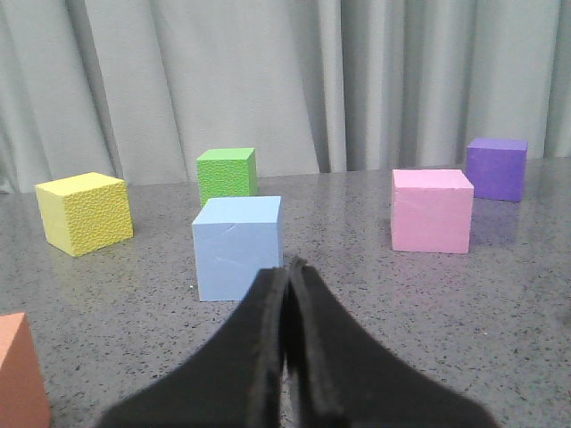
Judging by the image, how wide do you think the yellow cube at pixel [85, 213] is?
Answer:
3.3 in
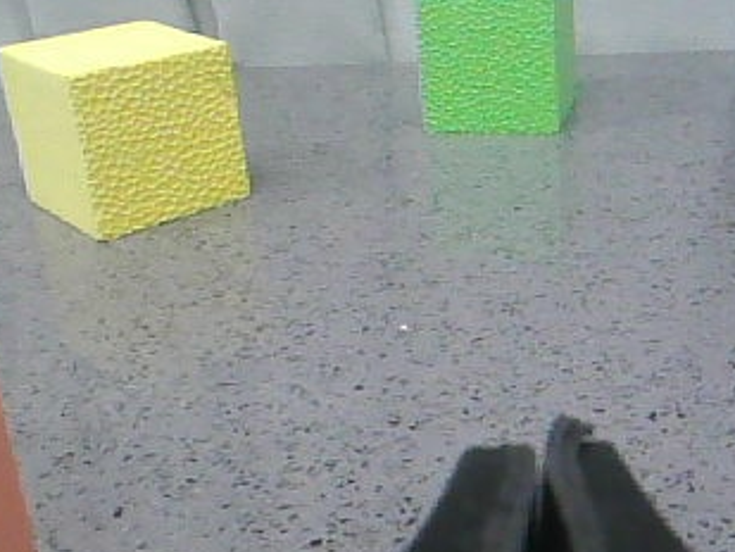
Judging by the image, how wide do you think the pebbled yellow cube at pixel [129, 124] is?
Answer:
3.3 in
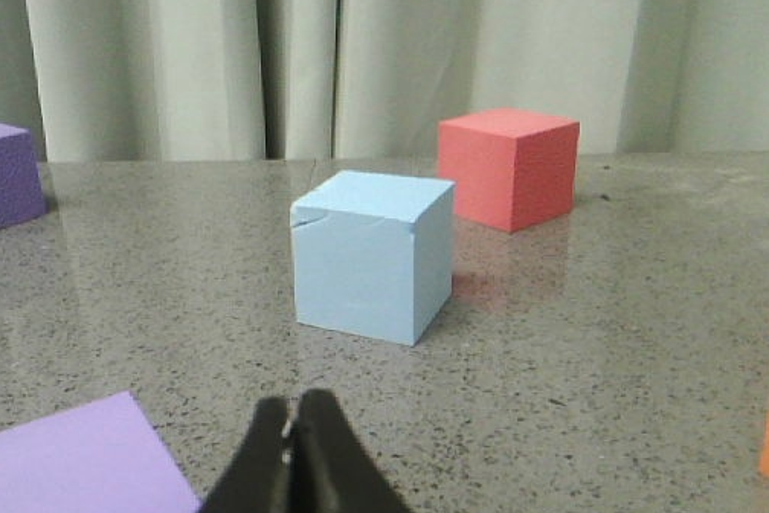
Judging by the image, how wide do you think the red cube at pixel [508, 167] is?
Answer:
3.3 in
